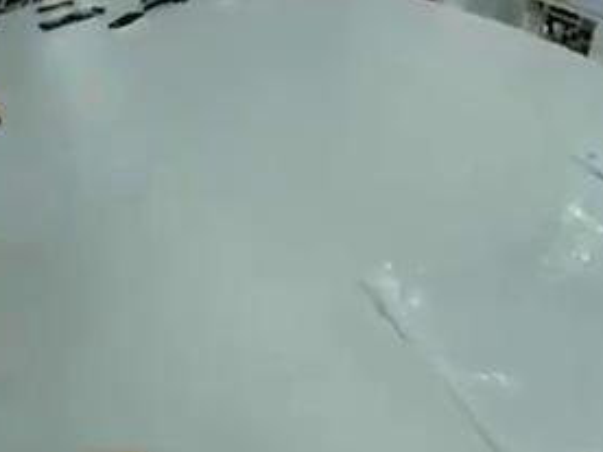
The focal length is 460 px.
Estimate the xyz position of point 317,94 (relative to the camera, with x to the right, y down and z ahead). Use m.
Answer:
(0.017, -0.152, 0.522)

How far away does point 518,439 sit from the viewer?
192 mm

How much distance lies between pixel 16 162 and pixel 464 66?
2.079 feet

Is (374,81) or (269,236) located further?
(374,81)

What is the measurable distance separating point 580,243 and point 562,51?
2.656ft

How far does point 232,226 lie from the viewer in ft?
1.06

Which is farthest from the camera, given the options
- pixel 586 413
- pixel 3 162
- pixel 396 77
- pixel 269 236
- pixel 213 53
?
pixel 213 53

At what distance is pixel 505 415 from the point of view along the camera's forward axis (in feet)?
0.67

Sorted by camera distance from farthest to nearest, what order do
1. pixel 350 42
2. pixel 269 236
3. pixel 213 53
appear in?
1. pixel 350 42
2. pixel 213 53
3. pixel 269 236

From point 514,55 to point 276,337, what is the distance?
30.65 inches

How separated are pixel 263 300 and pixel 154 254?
0.09 meters

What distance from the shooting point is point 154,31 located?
773 mm

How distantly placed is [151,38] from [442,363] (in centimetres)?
73.1

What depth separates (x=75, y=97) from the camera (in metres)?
0.52

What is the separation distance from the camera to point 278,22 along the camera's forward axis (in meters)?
0.83

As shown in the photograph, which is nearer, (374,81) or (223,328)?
(223,328)

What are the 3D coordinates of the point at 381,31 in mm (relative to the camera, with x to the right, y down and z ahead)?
(143, -371, 815)

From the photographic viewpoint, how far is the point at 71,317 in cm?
24.8

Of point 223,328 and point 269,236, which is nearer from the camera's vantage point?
point 223,328

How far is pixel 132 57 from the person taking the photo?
0.64 m

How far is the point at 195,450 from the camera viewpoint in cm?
18.9

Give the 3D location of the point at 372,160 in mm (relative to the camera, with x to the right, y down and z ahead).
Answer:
(62, -58, 403)

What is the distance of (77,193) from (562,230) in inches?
15.70
